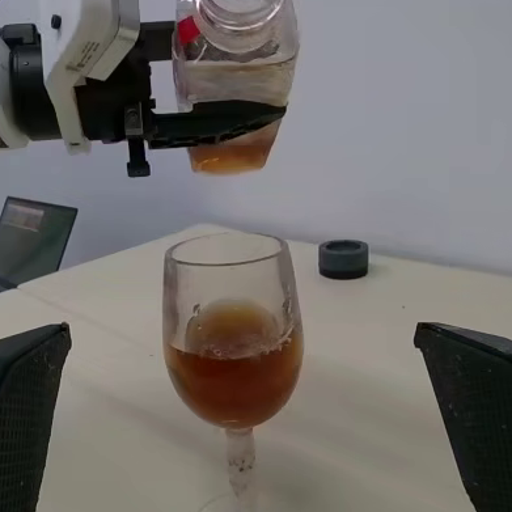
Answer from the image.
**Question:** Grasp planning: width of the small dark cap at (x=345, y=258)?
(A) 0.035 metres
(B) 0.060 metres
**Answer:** B

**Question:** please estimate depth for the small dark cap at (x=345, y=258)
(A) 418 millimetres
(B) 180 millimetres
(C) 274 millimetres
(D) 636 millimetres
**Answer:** D

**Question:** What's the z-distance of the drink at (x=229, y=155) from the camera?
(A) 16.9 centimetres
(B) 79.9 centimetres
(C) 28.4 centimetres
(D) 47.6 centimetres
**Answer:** C

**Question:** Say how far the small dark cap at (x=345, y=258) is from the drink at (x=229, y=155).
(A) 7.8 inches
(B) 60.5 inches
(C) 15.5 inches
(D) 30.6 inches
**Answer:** C

